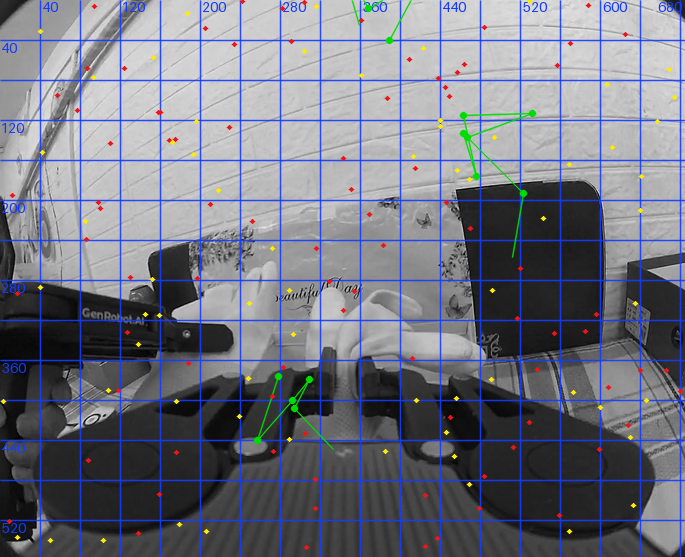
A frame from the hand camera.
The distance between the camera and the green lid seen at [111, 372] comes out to 51.6 centimetres.
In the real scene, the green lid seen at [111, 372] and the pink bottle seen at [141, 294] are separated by 18.5 centimetres, point to point.
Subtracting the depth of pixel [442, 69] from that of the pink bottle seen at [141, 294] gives 20.9 centimetres.
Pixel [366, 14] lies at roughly 37.0 centimetres from the camera.
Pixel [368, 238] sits 44.5 centimetres from the camera.
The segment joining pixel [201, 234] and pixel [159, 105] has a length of 31.9 centimetres.
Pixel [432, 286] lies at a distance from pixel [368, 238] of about 11.2 centimetres.
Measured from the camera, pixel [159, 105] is 53.4 centimetres away.
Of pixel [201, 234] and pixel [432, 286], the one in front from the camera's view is pixel [432, 286].
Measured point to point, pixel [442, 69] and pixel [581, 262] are 33.4 centimetres apart.
